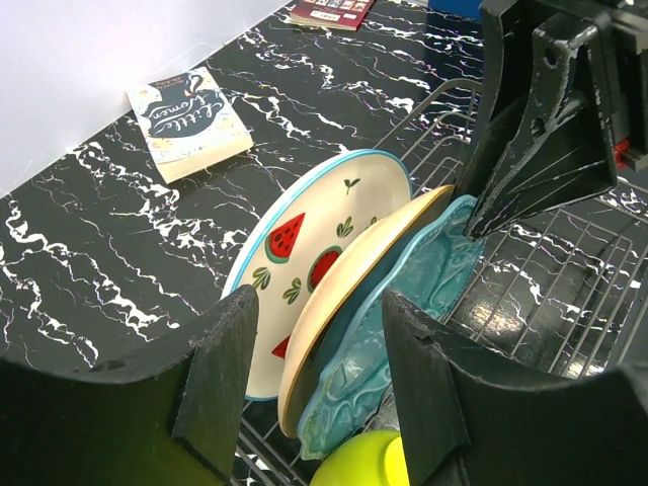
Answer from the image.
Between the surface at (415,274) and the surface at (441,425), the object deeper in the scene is the surface at (415,274).
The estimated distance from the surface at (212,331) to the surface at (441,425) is 5.6 cm.
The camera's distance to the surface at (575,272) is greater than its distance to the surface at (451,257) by 13.5 cm.
